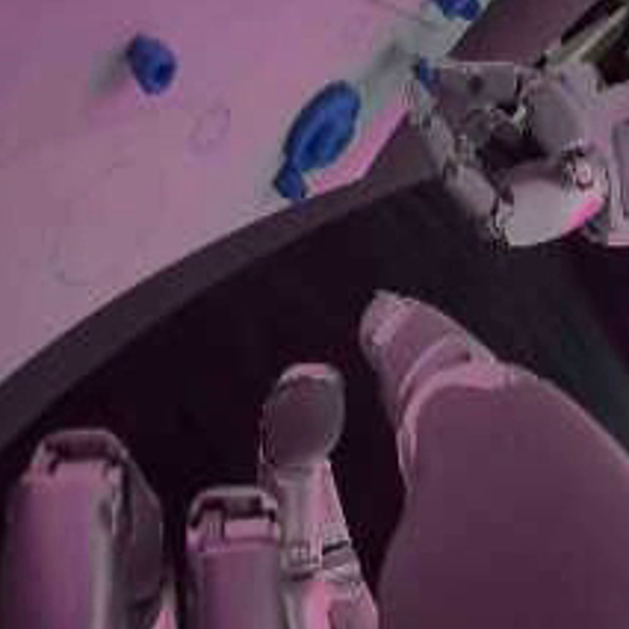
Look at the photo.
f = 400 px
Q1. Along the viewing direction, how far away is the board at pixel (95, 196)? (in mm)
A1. 174 millimeters or so.

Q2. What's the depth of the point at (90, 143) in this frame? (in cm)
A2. The camera is 15.1 centimeters from the point at (90, 143).

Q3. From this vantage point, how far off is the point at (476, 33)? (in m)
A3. The depth is 0.357 meters.

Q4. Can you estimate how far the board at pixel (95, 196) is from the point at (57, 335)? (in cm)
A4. Around 7.3 centimeters, point to point.

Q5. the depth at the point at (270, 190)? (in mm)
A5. Its depth is about 314 millimeters.

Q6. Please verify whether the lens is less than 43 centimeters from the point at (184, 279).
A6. yes

